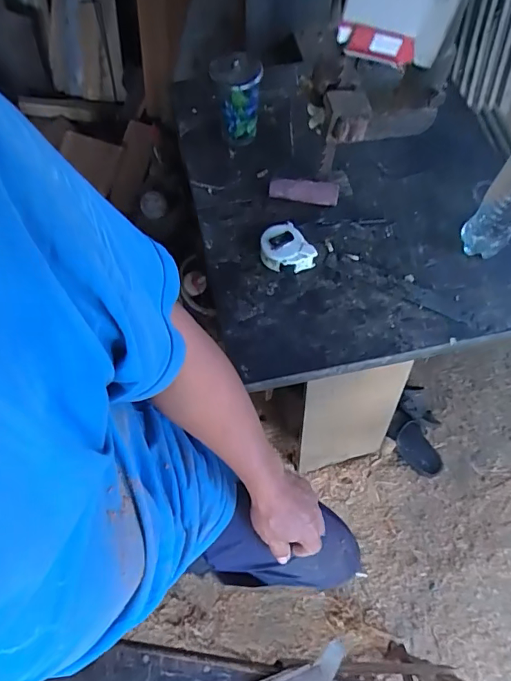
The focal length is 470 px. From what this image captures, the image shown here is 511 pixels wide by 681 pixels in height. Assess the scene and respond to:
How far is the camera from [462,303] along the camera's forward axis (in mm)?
663

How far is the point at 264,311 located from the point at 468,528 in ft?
3.602

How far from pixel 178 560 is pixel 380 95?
0.631m

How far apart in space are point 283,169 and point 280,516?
20.46 inches

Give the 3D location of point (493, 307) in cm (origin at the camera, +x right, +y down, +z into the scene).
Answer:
(32.7, -4.2, 67.4)

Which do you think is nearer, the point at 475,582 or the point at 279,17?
the point at 279,17

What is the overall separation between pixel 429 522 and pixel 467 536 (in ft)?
0.351

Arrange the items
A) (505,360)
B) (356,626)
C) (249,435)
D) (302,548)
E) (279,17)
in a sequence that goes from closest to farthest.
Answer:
(249,435) → (302,548) → (279,17) → (356,626) → (505,360)

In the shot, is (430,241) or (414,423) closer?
(430,241)

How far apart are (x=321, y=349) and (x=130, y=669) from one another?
0.638 meters

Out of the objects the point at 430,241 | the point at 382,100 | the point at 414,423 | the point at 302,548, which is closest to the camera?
the point at 302,548

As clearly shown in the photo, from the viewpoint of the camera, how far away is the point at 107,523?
314 mm

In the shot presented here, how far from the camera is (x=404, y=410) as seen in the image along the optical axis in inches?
55.93

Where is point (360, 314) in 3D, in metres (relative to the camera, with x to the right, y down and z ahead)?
(0.141, -0.032, 0.651)

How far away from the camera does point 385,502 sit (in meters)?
1.393

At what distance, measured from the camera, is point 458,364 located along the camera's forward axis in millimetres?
1601

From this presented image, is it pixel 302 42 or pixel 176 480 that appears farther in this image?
pixel 302 42

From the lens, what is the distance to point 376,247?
70.4 cm

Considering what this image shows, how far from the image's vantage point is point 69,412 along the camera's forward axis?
20.2 cm

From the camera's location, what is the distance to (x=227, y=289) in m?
0.671

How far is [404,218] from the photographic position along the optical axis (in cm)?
72.8

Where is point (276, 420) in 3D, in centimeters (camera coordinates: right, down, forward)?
(5.8, 23.0, 131.8)

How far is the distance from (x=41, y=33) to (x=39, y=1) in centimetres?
12.8
